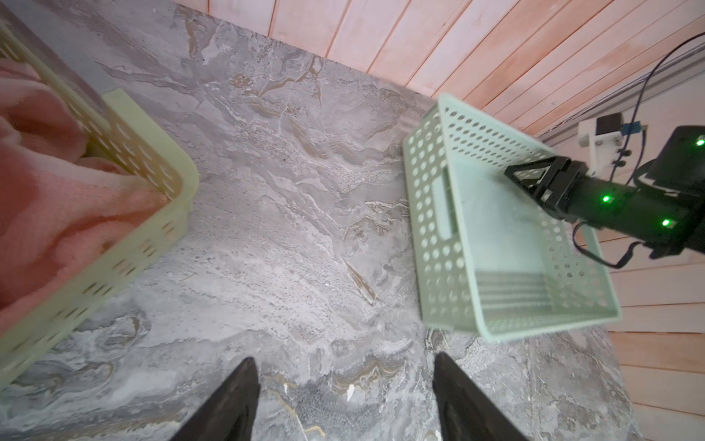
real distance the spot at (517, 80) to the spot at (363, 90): 31.1 cm
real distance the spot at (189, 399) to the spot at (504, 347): 38.0 cm
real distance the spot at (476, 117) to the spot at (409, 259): 19.7 cm
